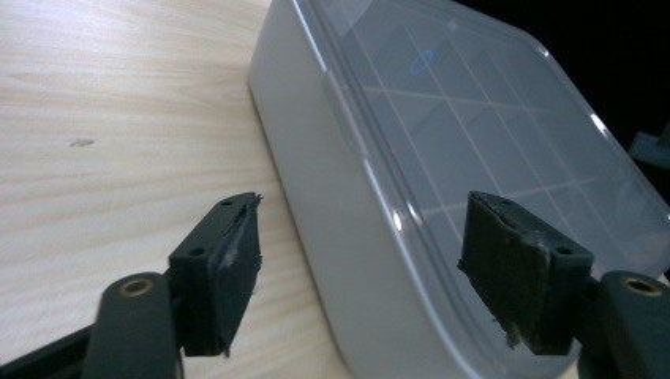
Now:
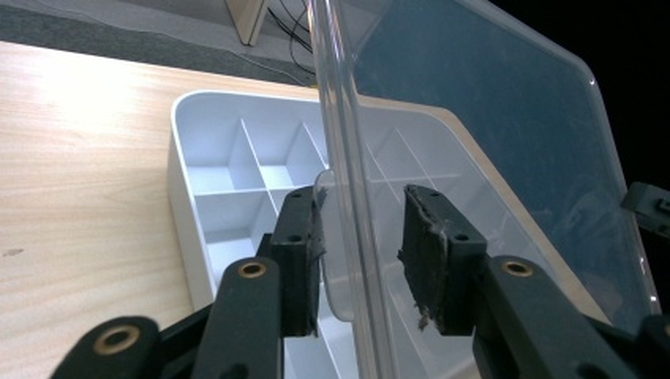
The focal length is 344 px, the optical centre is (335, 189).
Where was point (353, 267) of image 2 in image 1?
moved
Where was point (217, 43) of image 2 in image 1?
out of view
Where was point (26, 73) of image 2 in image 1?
out of view
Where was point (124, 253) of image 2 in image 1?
[209, 159]
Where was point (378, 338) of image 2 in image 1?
moved
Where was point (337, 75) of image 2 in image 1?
moved
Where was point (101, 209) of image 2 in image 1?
[177, 103]
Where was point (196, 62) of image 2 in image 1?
out of view
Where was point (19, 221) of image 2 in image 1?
[83, 106]
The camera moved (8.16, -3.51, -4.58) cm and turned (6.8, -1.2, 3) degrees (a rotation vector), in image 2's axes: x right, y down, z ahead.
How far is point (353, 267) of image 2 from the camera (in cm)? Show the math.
Match in image 1: it moved, so can't triangulate
Depth by eye: about 9.7 cm
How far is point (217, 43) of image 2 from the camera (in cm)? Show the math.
Match in image 1: out of view, so can't triangulate
Depth by eye: about 151.0 cm
